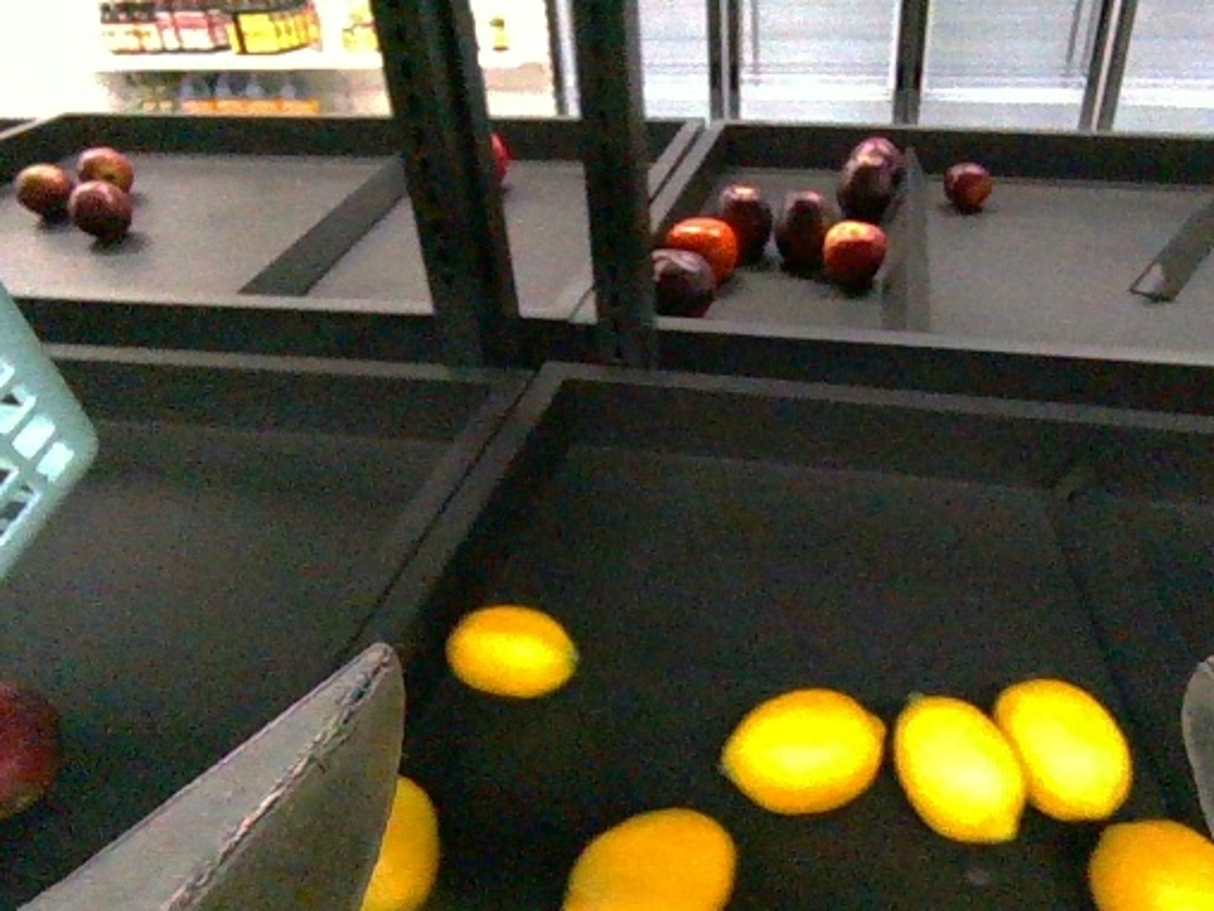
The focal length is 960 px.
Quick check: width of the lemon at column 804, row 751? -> Looks like 3.2 inches.
